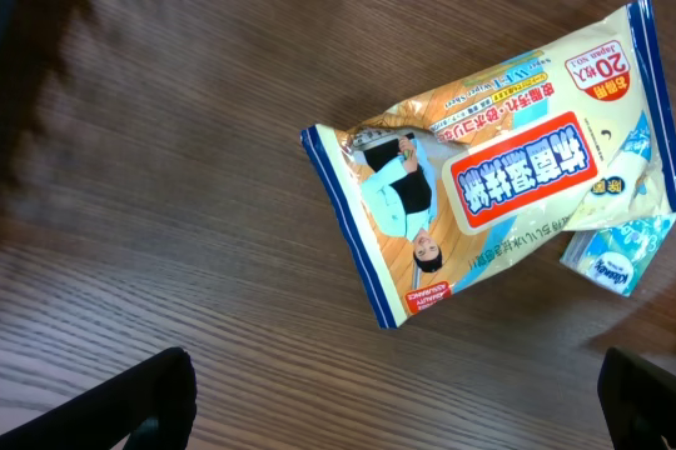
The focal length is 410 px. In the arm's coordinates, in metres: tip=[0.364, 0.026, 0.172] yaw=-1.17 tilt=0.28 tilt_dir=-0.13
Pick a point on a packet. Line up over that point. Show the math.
Packet: pixel (462, 175)
Going straight down, the gripper lands at: (359, 229)
Offset right in the picture ~ 0.062 m
Offset up in the picture ~ 0.031 m
Picture right, in the arm's axes = (cos(yaw), sin(yaw)) = (cos(-1.17), sin(-1.17)) = (0.390, -0.921)
Picture up, in the arm's axes = (-sin(yaw), cos(yaw)) = (0.921, 0.390)
Move = offset right * picture right + offset up * picture up = 0.062 * (0.390, -0.921) + 0.031 * (0.921, 0.390) = (0.053, -0.045) m
Target = tip + move = (0.364, 0.026) + (0.053, -0.045) = (0.417, -0.019) m
Distance to move = sqrt(0.053**2 + (-0.045)**2) = 0.070 m
Lined up already (within 0.02 m)? 0.070 >= 0.02, so no
